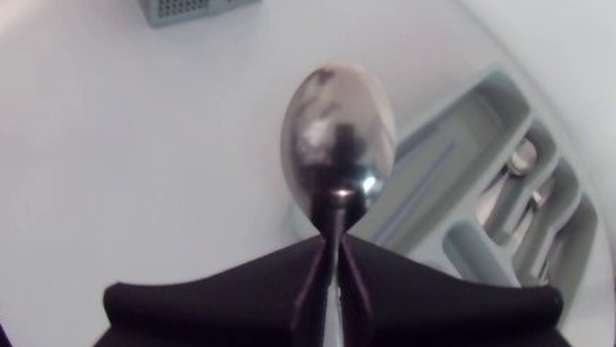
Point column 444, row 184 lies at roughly 310 mm from the camera.
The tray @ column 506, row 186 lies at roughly 341 mm from the camera.
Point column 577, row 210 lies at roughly 334 mm from the camera.
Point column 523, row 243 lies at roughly 313 mm from the camera.
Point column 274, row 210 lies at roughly 246 mm from the camera.
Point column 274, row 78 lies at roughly 298 mm from the camera.
